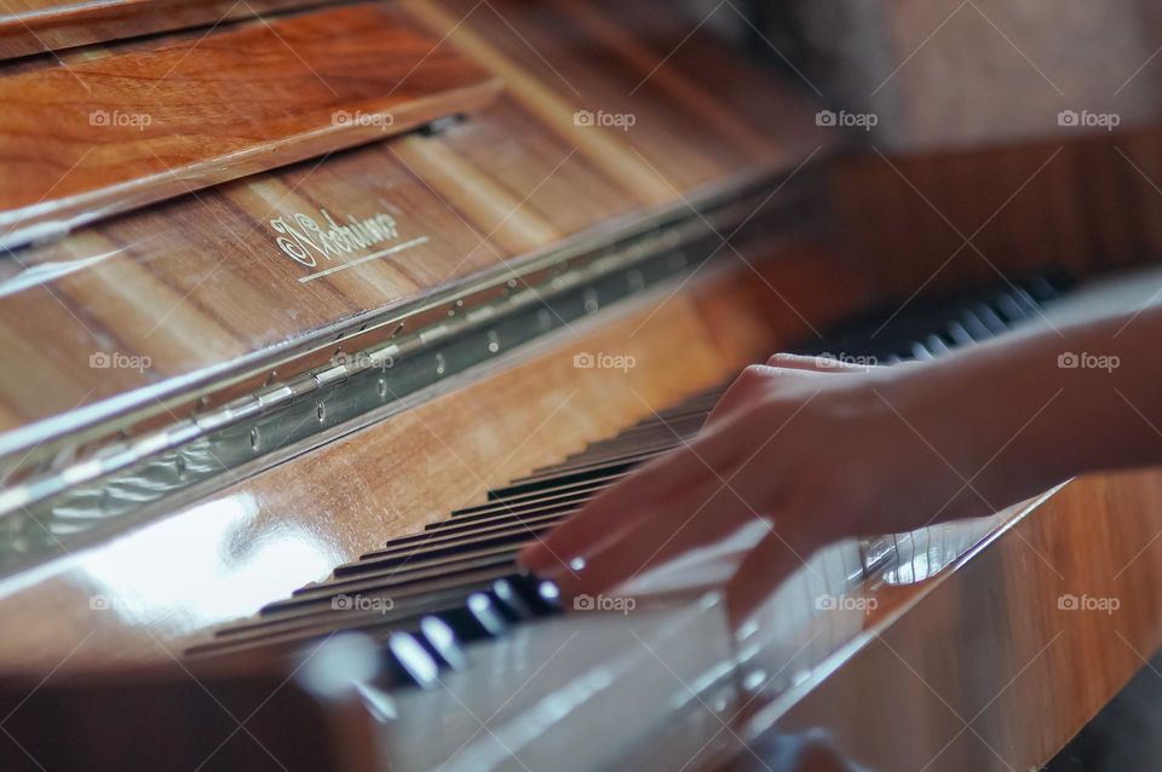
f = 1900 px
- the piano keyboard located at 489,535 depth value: 48.7in
